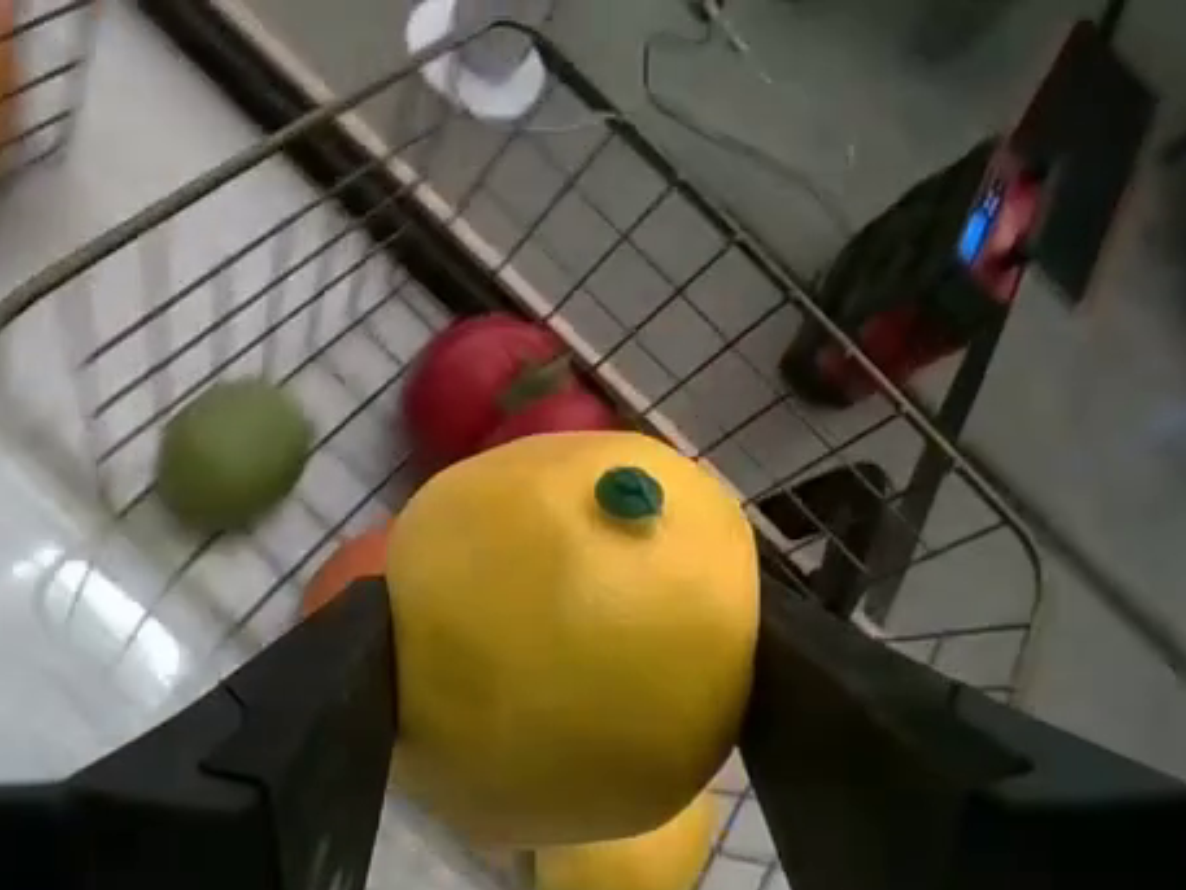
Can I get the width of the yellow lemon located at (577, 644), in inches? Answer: 1.6 inches
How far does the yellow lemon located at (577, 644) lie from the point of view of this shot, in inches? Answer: 3.5 inches
